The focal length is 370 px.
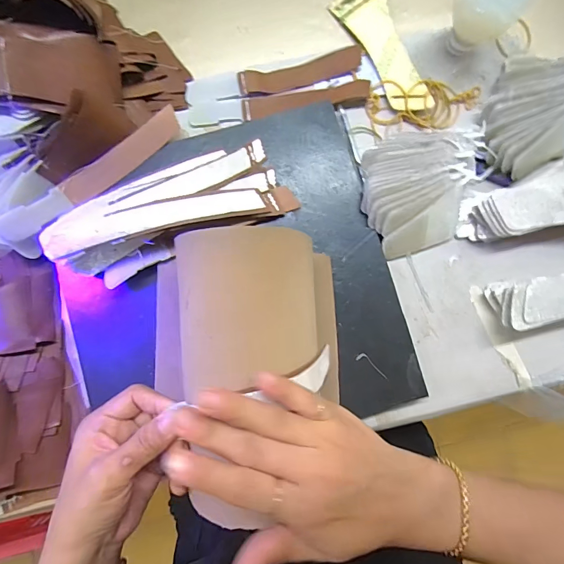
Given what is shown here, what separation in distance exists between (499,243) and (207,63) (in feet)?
1.173

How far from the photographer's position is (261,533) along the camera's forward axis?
0.203 m

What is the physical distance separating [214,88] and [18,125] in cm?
18.4

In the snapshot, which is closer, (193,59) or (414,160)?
(414,160)

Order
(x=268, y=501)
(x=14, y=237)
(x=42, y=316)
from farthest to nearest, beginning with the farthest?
(x=42, y=316) → (x=14, y=237) → (x=268, y=501)

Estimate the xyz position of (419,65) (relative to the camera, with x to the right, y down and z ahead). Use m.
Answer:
(0.145, -0.229, 0.393)

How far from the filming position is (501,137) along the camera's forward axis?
359 mm

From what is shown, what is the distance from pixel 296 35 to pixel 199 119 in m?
0.139

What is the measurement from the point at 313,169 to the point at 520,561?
0.336 m

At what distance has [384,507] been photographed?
213 mm

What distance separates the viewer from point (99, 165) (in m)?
0.349

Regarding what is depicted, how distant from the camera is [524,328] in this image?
13.41 inches

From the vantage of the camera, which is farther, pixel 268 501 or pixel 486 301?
pixel 486 301

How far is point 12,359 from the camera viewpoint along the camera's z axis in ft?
1.108

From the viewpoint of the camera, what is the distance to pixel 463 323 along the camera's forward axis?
1.240 ft

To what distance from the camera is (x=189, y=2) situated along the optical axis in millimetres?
411

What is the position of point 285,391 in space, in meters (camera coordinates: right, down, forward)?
(0.002, 0.064, 0.216)

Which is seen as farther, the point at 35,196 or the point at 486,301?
the point at 486,301

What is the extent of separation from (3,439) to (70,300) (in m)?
0.130

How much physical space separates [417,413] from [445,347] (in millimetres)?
72

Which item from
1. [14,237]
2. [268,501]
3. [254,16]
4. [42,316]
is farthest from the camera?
[254,16]

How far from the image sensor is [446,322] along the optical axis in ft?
1.239

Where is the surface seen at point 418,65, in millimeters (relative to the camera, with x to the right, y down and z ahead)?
(144, -229, 392)
